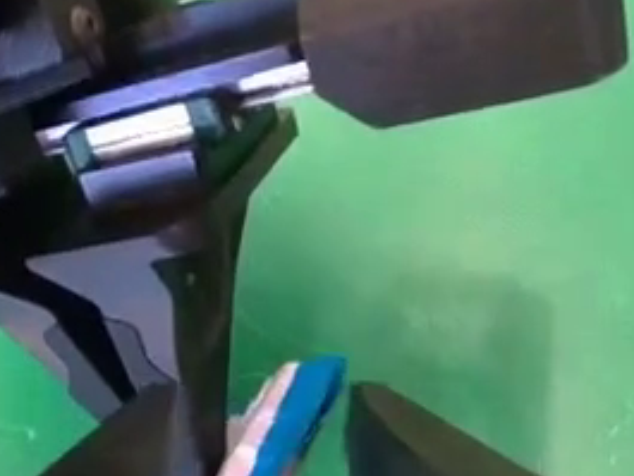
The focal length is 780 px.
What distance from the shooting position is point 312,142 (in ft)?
0.693

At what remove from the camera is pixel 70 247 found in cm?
11.8

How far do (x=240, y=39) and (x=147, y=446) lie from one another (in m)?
0.056

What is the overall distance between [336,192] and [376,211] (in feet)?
0.040

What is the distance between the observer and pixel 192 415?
0.143 metres

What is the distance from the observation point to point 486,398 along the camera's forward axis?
0.169 m

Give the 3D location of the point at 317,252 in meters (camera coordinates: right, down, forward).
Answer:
(-0.001, 0.004, 0.194)

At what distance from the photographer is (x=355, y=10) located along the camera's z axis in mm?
89

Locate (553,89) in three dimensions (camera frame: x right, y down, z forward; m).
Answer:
(0.025, -0.016, 0.089)

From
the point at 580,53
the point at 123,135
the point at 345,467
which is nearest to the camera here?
the point at 580,53

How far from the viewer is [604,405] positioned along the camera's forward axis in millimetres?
164

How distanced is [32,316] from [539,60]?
0.317ft

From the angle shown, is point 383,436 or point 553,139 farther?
point 553,139

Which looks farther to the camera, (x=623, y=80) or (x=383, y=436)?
(x=623, y=80)

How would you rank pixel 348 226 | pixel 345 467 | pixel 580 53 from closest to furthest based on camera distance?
pixel 580 53, pixel 345 467, pixel 348 226

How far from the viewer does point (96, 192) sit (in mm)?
125

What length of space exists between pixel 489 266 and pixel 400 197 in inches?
1.11

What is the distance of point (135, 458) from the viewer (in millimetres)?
77

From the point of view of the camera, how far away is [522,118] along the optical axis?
20.3 centimetres

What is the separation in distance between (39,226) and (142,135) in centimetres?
2.6

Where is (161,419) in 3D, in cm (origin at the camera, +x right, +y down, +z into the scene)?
(-1.8, 2.1, 8.9)

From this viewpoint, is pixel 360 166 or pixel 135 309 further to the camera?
pixel 360 166

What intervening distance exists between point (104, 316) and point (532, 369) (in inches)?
3.59
